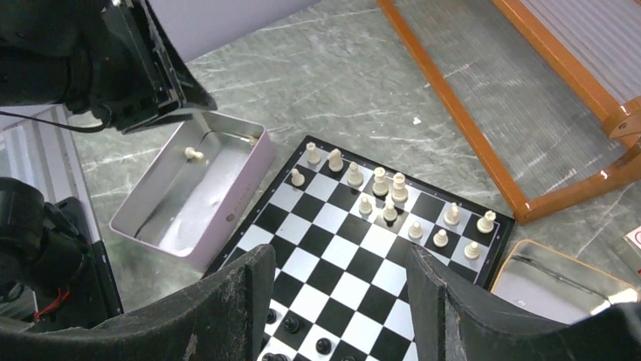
> distance camera the metal tray near 179,214
(in cm) No need to be exact.
48 centimetres
> Depth estimate for the board, please. (in cm) No need to be exact.
40 centimetres
> Give me the range from the camera to the pawn near 297,178. (in cm) No need to be exact.
46 centimetres
> What's the overall length of the metal tray near 179,214, in cm? No need to be exact.
20 centimetres
